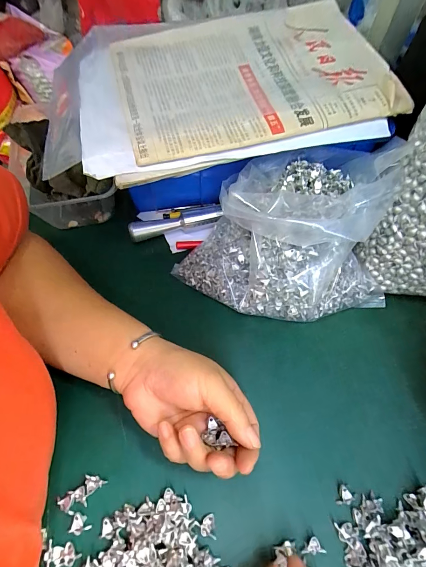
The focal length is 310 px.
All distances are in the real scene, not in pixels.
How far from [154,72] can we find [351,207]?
0.26 metres

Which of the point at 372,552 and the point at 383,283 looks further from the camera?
the point at 383,283

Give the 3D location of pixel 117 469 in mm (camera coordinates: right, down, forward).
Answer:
(-79, 153, 255)

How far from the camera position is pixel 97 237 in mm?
359

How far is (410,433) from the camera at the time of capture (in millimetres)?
275

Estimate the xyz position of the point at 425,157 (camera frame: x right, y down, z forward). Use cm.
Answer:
(16.7, -9.9, 25.3)

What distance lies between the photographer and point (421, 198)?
25.6 centimetres

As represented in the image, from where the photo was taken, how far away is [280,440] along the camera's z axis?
27.7 centimetres

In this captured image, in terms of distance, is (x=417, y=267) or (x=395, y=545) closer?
(x=395, y=545)

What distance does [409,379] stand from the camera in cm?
29.8

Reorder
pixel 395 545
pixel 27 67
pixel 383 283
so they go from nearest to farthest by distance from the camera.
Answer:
pixel 395 545, pixel 383 283, pixel 27 67

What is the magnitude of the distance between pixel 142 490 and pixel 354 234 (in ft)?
0.91

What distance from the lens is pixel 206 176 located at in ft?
1.11

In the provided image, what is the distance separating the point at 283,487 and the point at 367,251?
0.744ft

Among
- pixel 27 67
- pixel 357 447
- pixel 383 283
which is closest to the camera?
pixel 357 447

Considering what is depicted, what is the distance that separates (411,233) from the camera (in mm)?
270

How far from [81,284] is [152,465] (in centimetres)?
16.7

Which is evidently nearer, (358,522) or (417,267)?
(358,522)

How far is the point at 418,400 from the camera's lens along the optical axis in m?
0.29

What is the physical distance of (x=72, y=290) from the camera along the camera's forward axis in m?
0.27

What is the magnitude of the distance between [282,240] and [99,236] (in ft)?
0.68

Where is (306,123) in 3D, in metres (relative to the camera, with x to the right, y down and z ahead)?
(0.088, -0.151, 0.301)

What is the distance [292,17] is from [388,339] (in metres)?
0.38
